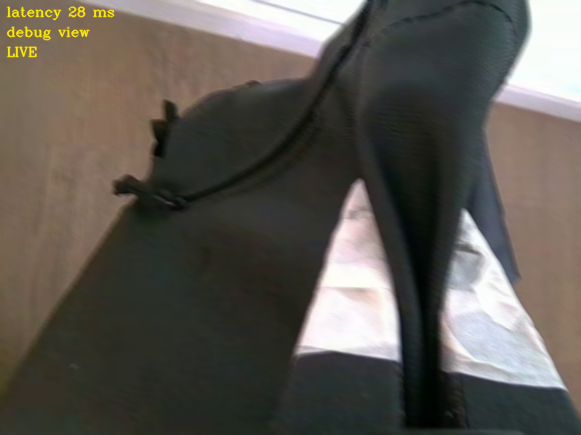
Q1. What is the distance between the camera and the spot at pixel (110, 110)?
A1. Approximately 0.768 m.

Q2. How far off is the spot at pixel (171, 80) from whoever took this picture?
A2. It's roughly 0.803 m from the lens.

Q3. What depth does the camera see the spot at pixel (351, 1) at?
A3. It's about 0.706 m away.

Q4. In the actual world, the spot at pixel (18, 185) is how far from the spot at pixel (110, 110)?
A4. approx 0.163 m

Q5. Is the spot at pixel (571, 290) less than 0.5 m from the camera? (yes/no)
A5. no

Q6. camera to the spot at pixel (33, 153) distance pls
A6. Looks like 0.728 m.

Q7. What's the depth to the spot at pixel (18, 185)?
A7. Maybe 0.714 m.

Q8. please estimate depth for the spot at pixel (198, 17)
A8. The spot at pixel (198, 17) sits about 0.778 m away.

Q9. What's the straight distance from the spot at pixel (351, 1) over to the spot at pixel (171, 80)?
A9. 0.307 m

